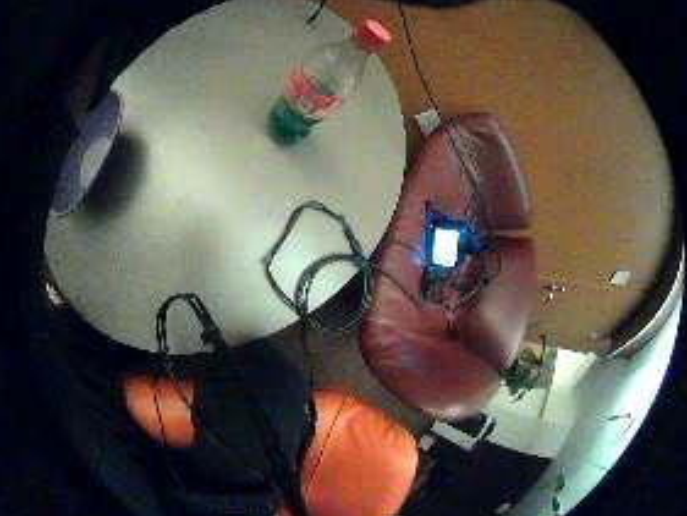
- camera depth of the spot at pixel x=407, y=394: 0.254 m
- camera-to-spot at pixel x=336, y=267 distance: 0.344 m
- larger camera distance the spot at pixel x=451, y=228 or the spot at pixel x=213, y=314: the spot at pixel x=451, y=228
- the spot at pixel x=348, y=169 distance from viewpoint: 0.340 m
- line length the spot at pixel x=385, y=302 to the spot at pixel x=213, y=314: 0.315 m
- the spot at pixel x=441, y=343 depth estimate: 0.416 m
